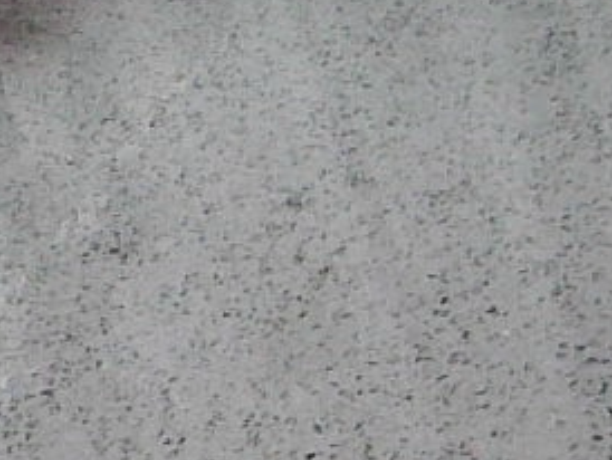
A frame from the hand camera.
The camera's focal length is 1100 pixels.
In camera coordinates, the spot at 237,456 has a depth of 30.0cm.
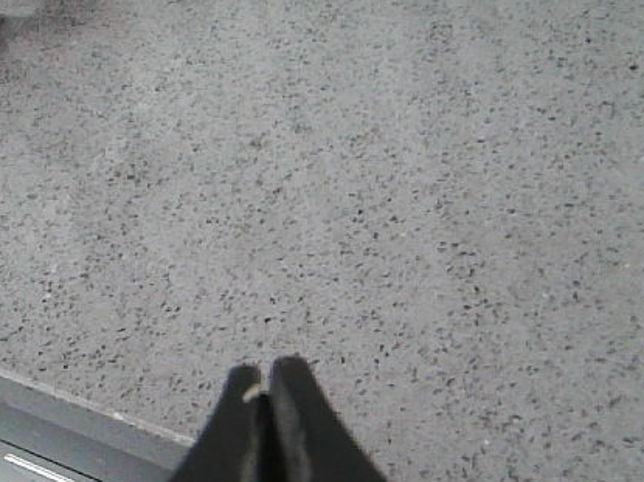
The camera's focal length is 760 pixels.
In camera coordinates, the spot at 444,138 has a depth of 33.7cm.
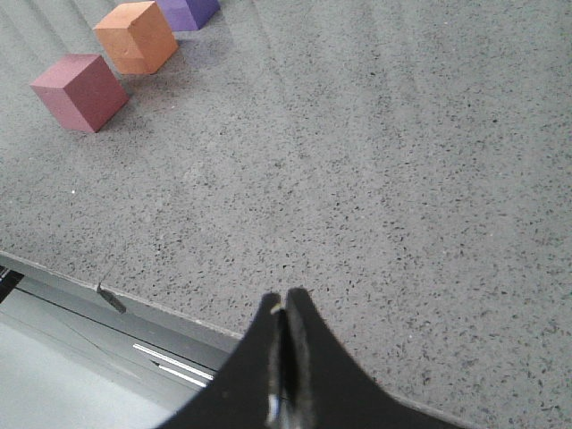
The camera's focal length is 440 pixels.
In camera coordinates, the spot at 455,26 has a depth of 42.7cm.
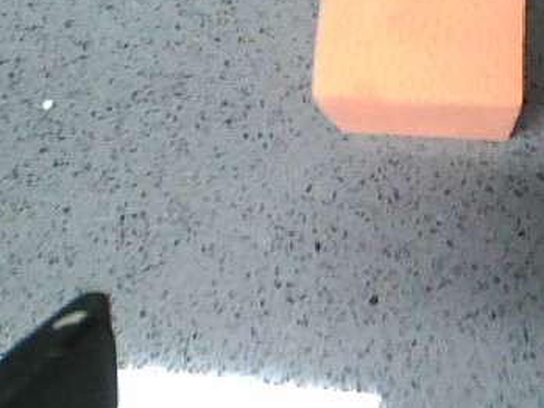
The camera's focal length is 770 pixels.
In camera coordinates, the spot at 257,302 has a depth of 28.0cm.
